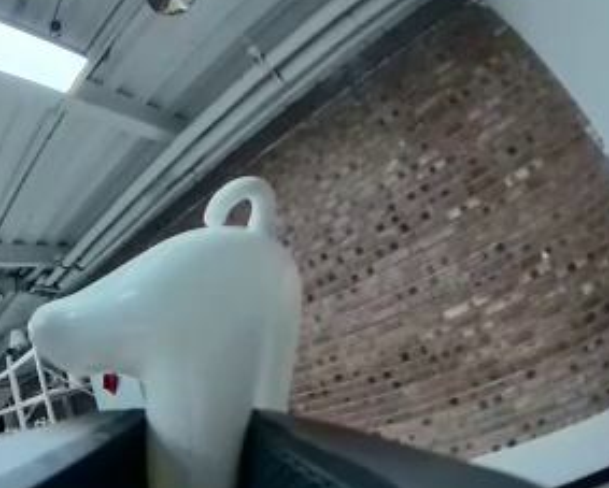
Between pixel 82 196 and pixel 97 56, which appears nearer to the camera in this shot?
pixel 97 56

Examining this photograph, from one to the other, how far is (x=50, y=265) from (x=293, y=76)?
262.7cm

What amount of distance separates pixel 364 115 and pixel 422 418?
1580 mm

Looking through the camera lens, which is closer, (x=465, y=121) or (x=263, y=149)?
(x=465, y=121)

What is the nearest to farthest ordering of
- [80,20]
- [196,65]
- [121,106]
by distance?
[80,20], [121,106], [196,65]

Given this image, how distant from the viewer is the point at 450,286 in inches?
61.88

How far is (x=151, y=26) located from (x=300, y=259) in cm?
147.8

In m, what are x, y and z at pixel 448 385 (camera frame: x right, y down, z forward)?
(0.723, 0.666, 1.534)

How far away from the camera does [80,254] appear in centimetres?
217.2

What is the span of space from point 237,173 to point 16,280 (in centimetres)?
255.4

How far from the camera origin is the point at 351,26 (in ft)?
4.869

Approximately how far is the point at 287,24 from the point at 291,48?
0.451 metres

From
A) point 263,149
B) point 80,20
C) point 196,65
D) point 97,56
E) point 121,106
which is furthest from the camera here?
point 263,149

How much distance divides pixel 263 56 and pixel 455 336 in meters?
1.637

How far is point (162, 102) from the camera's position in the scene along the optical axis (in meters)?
1.788

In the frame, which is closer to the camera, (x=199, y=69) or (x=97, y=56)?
(x=97, y=56)

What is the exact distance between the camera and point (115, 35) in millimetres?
1203

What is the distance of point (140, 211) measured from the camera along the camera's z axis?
207.2cm

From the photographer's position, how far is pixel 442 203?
1605 millimetres

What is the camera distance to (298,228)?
6.173ft

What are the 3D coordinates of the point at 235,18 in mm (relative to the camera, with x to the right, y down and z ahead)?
(-299, -1234, 1533)

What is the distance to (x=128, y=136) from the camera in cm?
188.5

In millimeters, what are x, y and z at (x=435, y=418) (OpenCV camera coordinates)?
(688, 838, 1538)
